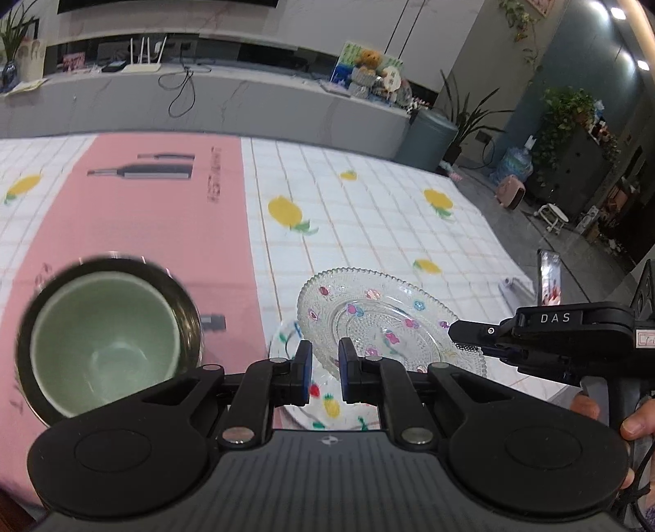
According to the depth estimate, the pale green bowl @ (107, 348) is 17 centimeters from the camera.
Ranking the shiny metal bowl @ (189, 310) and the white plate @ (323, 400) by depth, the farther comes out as the white plate.
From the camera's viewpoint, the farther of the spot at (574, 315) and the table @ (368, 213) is the table @ (368, 213).
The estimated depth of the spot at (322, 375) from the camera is 27 centimeters.
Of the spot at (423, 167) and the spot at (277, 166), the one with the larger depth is the spot at (423, 167).
